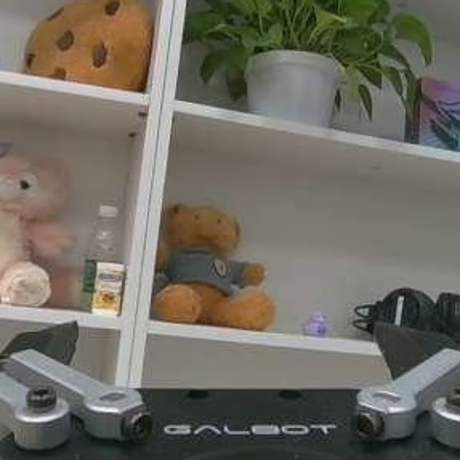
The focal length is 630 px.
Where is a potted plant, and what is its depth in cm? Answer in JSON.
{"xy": [324, 42], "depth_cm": 105.6}
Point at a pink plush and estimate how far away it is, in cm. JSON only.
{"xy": [4, 246], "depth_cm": 99.2}
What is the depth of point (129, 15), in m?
1.063
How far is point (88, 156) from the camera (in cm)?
118.0
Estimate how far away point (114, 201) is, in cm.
117.7
